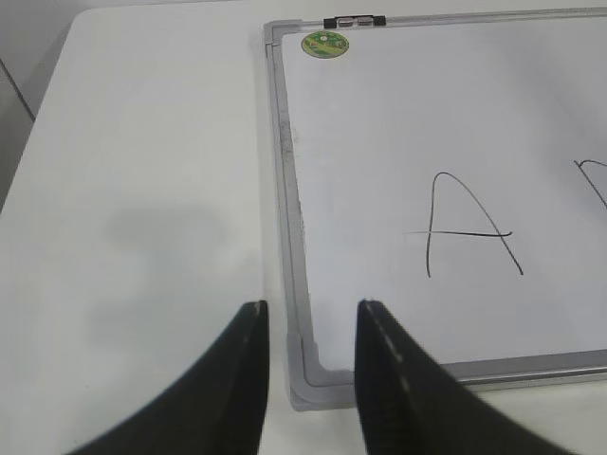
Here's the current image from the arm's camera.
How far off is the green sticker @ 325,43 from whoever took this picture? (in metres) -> 0.607
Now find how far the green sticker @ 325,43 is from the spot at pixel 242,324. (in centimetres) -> 56.3
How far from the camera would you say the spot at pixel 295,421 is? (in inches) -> 12.6
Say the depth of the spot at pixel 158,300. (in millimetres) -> 376
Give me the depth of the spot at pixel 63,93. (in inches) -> 21.2
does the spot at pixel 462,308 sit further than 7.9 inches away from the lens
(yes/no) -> Yes.
